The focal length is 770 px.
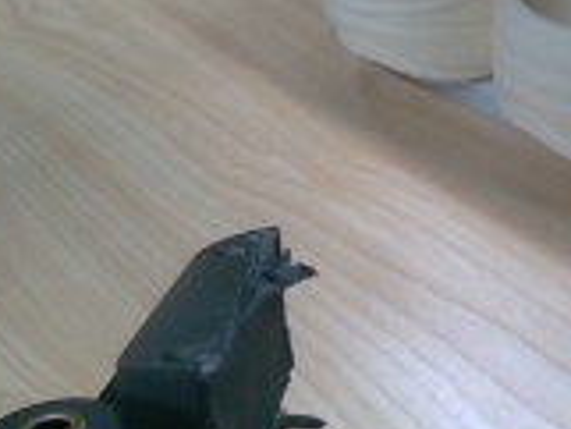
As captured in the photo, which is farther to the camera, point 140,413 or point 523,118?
point 523,118

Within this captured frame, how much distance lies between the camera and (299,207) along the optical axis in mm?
289

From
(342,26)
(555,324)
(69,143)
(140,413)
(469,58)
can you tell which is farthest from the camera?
(69,143)

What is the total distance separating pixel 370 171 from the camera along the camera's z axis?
0.289 m

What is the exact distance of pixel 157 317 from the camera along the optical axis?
8.2cm

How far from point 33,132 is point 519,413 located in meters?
0.268

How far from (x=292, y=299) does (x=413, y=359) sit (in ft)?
0.166

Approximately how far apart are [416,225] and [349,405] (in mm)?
69

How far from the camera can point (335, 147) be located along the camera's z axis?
11.97 inches

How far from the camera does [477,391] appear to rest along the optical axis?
8.46 inches

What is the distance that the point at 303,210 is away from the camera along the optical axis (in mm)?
288

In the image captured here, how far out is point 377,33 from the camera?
0.276 metres

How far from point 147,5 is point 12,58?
7.6 centimetres

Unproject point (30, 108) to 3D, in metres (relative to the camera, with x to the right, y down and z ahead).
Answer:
(-0.120, -0.051, 0.397)

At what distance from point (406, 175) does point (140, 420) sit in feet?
0.715

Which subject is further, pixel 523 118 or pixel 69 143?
pixel 69 143

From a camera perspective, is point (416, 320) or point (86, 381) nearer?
point (416, 320)

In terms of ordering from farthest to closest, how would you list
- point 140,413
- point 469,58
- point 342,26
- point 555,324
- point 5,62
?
point 5,62 > point 342,26 > point 469,58 > point 555,324 > point 140,413

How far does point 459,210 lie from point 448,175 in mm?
18

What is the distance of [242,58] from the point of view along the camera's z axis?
0.365 m

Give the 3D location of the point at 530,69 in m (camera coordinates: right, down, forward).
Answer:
(0.071, -0.042, 0.217)

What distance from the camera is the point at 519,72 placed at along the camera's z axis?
22.1 cm

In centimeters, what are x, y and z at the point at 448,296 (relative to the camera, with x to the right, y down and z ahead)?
(5.2, 2.6, 24.0)
